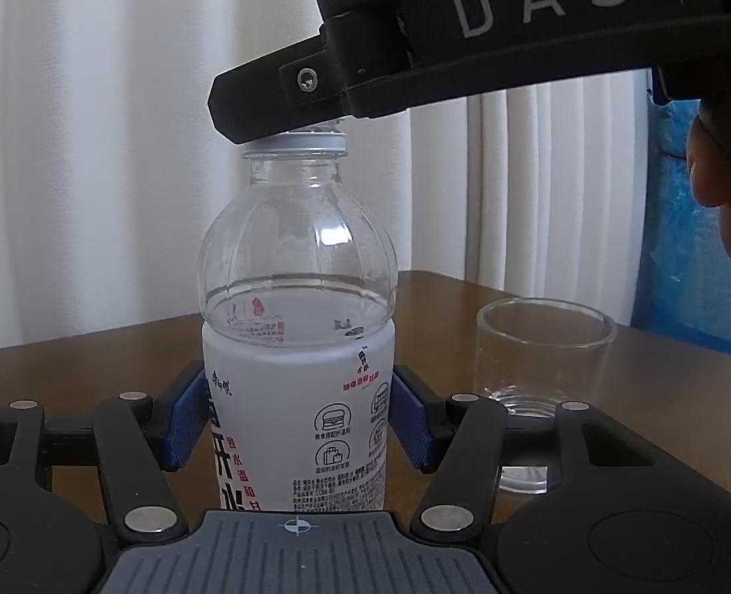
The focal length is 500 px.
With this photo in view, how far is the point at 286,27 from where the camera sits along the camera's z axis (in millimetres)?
553

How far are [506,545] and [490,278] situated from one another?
0.785 meters

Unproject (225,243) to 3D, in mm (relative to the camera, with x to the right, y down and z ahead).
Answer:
(-34, -13, 118)

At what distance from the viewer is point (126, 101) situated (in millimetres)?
492

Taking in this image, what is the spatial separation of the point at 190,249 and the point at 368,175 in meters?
0.254

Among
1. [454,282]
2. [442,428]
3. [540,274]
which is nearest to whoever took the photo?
[442,428]

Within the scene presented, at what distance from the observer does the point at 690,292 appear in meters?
1.059

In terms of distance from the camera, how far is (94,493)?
0.796 ft

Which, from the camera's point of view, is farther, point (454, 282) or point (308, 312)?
point (454, 282)

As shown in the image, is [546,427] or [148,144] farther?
[148,144]

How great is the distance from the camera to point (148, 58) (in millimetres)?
492

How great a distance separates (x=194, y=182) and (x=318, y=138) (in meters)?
0.497

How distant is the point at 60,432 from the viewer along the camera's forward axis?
0.281 feet

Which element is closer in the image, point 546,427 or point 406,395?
point 546,427

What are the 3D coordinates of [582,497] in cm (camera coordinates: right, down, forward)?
(3.4, 3.1, 6.8)

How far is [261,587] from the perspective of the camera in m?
0.051

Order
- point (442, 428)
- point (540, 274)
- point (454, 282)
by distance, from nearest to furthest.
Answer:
point (442, 428)
point (454, 282)
point (540, 274)

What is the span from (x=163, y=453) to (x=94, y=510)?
0.180 m

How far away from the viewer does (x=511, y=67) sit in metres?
0.076

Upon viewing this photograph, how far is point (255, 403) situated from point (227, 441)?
0.017 metres

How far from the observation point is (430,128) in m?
0.714

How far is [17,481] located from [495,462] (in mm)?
79

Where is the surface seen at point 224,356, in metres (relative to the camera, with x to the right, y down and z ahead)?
(-0.034, 0.015, 0.117)
